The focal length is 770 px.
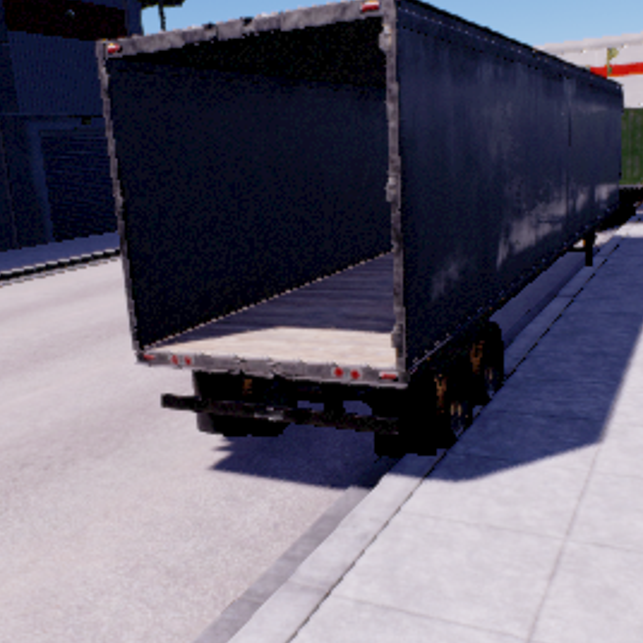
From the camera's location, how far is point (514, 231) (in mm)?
9165

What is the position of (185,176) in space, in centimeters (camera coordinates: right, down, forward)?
(-138, -146, 778)

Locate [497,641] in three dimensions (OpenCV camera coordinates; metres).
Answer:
(0.99, 1.82, 4.33)

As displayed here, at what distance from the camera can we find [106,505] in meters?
6.96

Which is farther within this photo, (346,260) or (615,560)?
(346,260)

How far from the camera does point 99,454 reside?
8209mm

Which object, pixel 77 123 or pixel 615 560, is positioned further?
pixel 77 123

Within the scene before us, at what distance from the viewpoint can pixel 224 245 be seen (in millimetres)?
8459

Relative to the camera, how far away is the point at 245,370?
6656mm

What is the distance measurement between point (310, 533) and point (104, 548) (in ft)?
5.59

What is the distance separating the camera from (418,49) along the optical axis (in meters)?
5.93

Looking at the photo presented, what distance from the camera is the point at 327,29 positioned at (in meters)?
6.00

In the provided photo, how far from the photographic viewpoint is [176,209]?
7654 mm

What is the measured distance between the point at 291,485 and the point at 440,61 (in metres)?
3.95

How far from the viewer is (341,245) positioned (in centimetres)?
1123

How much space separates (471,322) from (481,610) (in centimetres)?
343

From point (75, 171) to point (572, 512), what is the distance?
29.9 m

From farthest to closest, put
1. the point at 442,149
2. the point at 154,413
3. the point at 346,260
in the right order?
the point at 346,260 > the point at 154,413 > the point at 442,149

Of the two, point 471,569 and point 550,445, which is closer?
point 471,569

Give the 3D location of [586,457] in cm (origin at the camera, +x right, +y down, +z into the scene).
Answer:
(232, 120, 682)

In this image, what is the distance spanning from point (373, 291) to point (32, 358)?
254 inches

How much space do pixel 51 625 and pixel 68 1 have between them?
30938 millimetres

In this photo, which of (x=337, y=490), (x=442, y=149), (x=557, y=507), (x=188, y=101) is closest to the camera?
(x=557, y=507)
